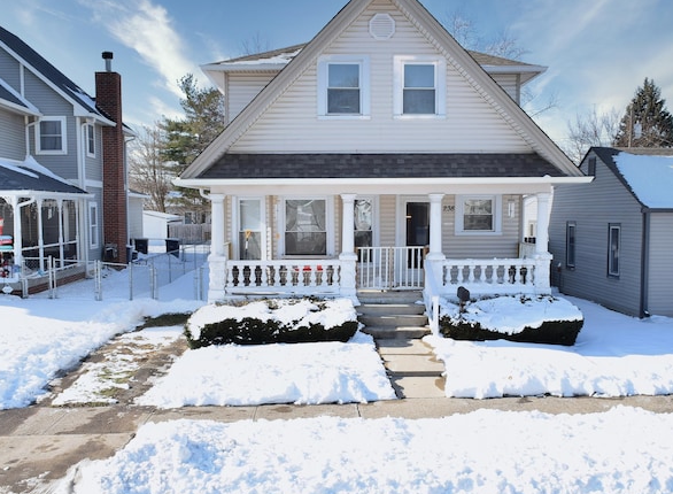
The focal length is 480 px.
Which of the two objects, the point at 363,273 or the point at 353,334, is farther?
the point at 363,273

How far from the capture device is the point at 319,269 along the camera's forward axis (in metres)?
11.6

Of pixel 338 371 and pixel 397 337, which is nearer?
pixel 338 371

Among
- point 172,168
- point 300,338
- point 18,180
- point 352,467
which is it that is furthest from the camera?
point 172,168

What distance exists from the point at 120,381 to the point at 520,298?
7.99 metres

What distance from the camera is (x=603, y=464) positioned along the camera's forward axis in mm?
4905

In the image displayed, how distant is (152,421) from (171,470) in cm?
181

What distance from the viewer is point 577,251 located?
15.7 meters

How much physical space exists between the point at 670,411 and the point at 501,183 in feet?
18.0

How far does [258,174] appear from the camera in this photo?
1059 centimetres

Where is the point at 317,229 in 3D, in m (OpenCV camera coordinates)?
(-0.48, -0.45, 12.23)

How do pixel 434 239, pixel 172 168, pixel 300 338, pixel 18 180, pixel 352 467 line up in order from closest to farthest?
pixel 352 467, pixel 300 338, pixel 434 239, pixel 18 180, pixel 172 168

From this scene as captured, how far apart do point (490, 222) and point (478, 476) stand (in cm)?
895

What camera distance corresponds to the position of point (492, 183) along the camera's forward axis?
34.9 ft

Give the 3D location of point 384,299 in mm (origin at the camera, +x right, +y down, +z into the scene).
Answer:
(1073, 1175, 10897)

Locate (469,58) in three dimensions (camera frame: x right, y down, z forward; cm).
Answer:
(298, -424, 1083)

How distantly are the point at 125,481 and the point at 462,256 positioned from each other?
990cm

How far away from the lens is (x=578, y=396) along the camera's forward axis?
7165 millimetres

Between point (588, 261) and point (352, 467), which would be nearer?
point (352, 467)

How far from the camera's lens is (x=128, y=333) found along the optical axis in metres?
10.6

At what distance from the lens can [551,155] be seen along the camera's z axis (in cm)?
1099

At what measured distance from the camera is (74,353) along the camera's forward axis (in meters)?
8.86

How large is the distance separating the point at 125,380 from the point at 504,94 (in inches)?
377
